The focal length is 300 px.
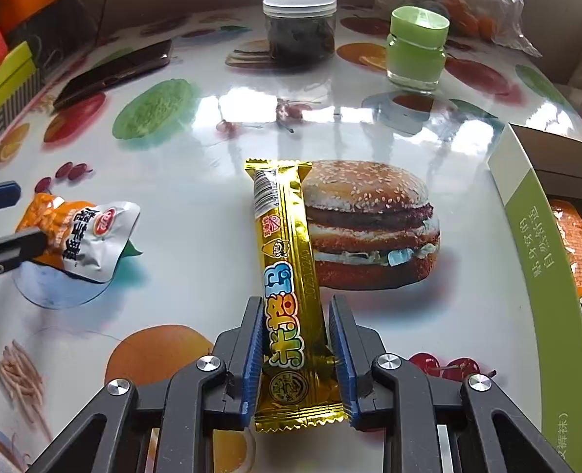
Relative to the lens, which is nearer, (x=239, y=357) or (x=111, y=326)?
(x=239, y=357)

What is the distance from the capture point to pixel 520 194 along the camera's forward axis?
5.12 inches

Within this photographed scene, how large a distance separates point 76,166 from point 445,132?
0.290 m

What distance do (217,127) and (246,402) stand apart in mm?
184

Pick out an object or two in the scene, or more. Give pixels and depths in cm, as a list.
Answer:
- long gold snack bar (284,266): 11.5 cm
- pouch (81,237): 15.1 cm
- phone (116,73): 26.7 cm
- white lid (300,0): 21.7 cm
- green jar (416,46): 18.9 cm

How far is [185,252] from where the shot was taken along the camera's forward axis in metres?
0.150

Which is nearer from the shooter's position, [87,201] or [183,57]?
[87,201]

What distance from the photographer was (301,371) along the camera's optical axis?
0.097 metres

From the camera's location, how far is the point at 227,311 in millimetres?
132

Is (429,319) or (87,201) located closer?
(429,319)

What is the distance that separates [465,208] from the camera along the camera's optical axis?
0.153 metres

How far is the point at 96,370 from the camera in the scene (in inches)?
4.58

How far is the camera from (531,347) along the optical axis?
0.107 m

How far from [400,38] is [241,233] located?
0.199 m

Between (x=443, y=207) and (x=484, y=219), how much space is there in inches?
1.06

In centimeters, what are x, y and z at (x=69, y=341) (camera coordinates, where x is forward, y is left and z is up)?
(12.4, 12.0, -5.8)

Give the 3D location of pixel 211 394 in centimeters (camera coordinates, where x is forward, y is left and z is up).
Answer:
(7.0, 2.1, -4.2)

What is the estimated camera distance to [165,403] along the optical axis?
63mm
